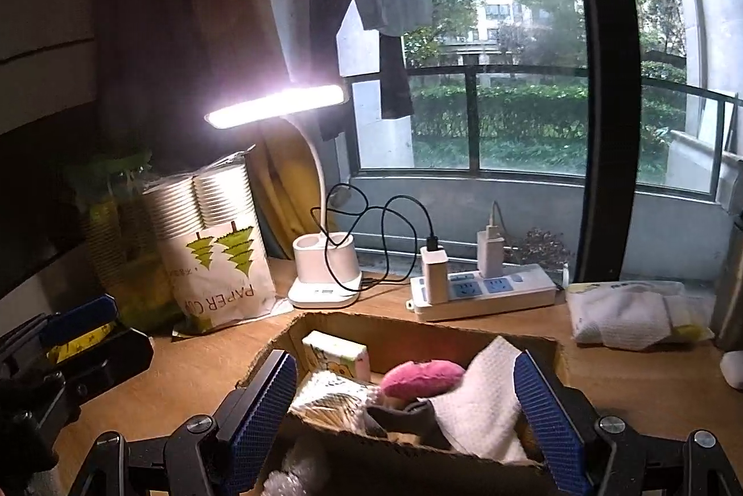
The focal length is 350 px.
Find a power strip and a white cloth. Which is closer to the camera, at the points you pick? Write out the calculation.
Power strip: pixel (522, 288), depth ≈ 43.9 cm
White cloth: pixel (478, 417), depth ≈ 24.4 cm
Compare the depths: 24.4 < 43.9
Closer to the camera: white cloth
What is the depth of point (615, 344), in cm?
34.0
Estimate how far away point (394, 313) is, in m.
0.460
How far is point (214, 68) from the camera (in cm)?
40.5
